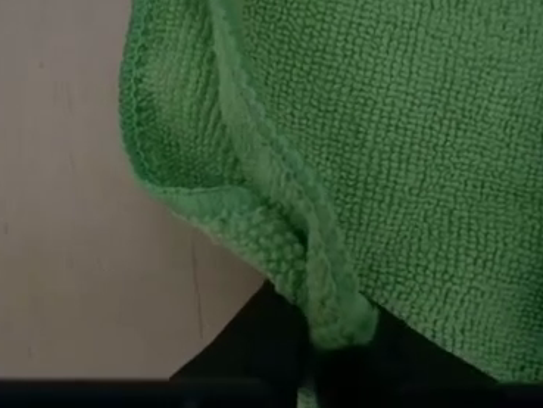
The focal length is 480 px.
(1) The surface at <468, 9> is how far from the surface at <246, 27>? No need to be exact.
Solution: about 5 cm
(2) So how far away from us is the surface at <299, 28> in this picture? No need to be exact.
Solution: about 11 cm
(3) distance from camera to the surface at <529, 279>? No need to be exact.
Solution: about 11 cm
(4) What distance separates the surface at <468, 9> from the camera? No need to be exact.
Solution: about 11 cm
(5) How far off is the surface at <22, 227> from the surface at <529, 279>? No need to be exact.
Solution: about 11 cm
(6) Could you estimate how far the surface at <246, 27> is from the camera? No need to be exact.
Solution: about 11 cm
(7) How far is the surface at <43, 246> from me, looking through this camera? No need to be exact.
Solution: about 10 cm
